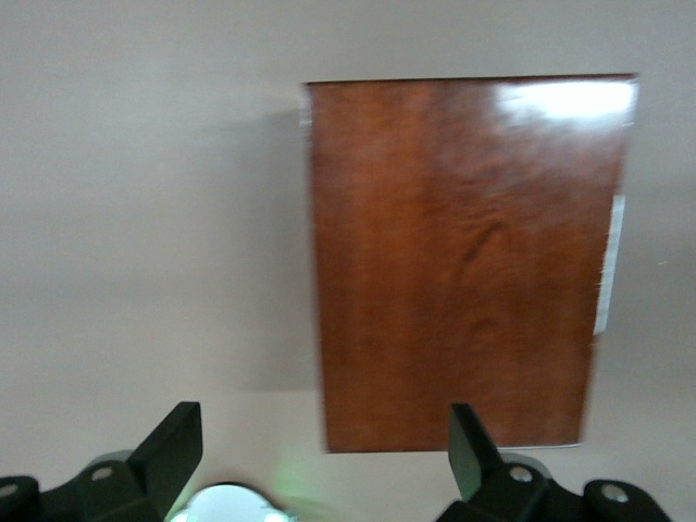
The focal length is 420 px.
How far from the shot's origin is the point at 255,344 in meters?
0.626

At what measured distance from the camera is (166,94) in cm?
52.9

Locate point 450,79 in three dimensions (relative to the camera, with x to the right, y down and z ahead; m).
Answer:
(0.077, -0.145, 0.327)

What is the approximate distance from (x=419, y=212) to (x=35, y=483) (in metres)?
0.302

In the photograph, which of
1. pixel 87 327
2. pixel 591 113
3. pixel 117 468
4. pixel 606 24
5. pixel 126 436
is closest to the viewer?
pixel 117 468

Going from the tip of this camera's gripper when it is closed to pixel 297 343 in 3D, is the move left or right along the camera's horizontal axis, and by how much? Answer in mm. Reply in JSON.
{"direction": "left", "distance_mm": 70}

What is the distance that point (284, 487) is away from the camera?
70.0 centimetres

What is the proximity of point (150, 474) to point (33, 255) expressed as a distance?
624 millimetres

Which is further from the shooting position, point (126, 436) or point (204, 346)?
point (126, 436)

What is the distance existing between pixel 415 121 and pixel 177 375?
20.70 inches

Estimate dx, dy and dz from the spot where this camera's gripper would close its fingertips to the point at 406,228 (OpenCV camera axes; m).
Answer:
(0.057, -0.093, 0.193)

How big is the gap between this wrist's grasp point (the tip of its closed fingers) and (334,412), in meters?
0.259

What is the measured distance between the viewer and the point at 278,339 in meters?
0.623

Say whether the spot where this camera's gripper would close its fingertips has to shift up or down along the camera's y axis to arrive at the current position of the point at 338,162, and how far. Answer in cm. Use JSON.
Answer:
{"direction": "up", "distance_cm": 14.6}

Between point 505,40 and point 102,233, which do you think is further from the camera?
point 102,233

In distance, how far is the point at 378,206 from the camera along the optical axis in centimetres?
35.3

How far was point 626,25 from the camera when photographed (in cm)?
50.3

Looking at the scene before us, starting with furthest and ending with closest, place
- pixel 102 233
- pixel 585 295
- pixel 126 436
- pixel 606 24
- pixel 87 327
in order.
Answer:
pixel 126 436
pixel 87 327
pixel 102 233
pixel 606 24
pixel 585 295

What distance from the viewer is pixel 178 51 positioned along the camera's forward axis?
0.515m

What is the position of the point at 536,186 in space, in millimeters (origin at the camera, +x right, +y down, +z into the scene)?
(153, -66, 347)

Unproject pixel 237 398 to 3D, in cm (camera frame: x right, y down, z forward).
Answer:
(-17.7, 20.6, 65.3)

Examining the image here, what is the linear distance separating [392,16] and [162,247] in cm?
42.3

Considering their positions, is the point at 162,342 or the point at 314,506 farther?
the point at 314,506

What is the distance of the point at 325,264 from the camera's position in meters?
0.368

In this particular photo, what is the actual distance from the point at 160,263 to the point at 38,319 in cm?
21.2

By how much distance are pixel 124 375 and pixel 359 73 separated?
0.557 m

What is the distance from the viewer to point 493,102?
12.97 inches
